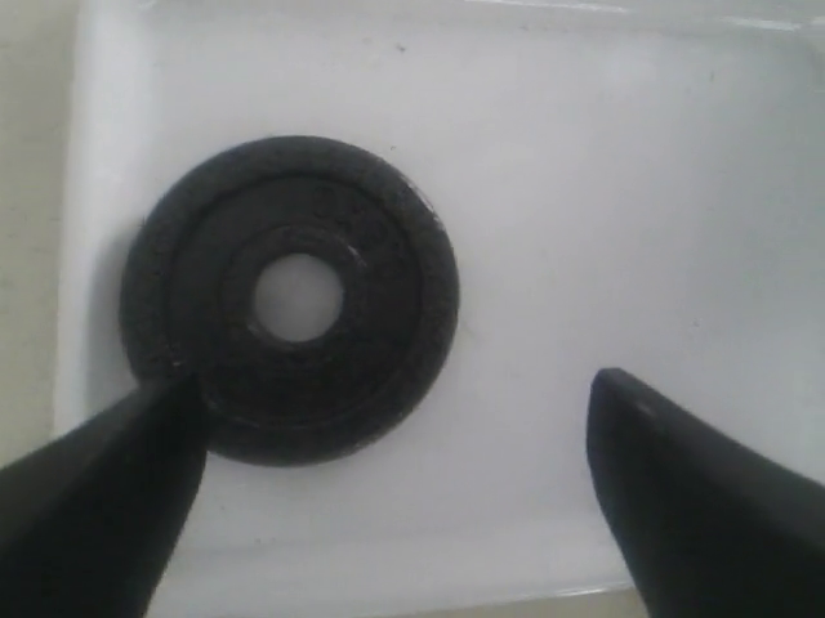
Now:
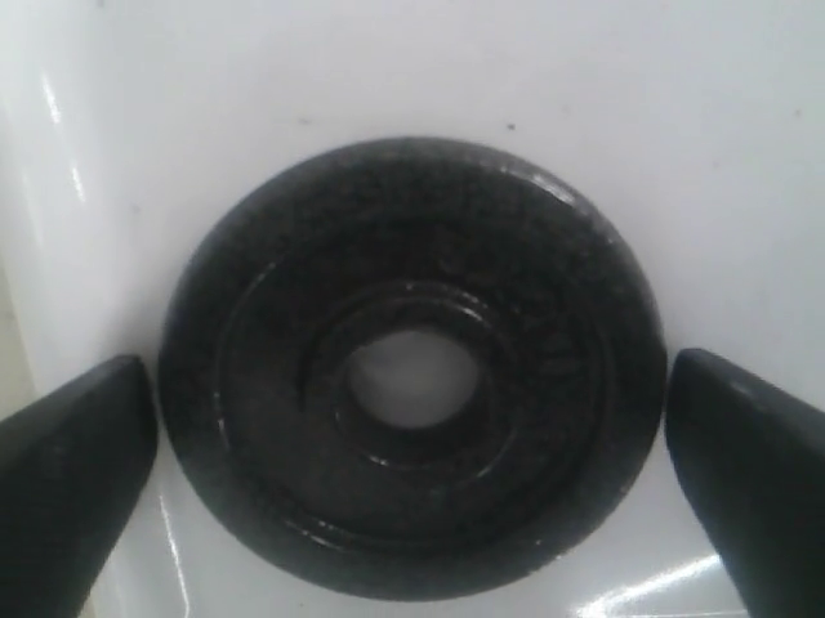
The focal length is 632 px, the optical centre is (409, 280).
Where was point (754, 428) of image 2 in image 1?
on the gripper
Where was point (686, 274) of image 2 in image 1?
[478, 236]
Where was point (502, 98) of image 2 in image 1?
[359, 130]
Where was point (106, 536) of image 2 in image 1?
on the gripper
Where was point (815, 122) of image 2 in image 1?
[538, 149]
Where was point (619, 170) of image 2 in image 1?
[431, 173]
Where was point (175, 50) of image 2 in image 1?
[163, 98]
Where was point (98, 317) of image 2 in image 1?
[89, 260]
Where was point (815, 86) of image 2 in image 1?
[535, 130]
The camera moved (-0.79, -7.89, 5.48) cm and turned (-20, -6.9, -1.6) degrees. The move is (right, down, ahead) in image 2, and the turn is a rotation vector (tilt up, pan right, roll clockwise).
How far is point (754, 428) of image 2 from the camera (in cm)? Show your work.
Same point in image 1: it moves with the camera, so can't triangulate
Estimated depth ≈ 9.3 cm
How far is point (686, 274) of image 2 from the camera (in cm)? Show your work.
Same point in image 1: (478, 236)
Lens distortion: small
Corrected for the turn = (478, 236) rotated by (20, 6.9, 1.6) degrees = (572, -2)
Parallax in y = -2 - 274 = -276 px
Pixels from centre = -2 - 280 = -282 px
Depth = (focal length * move down - pixels from centre * move ahead) / parallax = (632 * (-7.89) - (-282) * 5.48) / (-276) = (-4986.48 - (-1545.36)) / (-276) = -3441.12 / (-276) = 12.5 cm
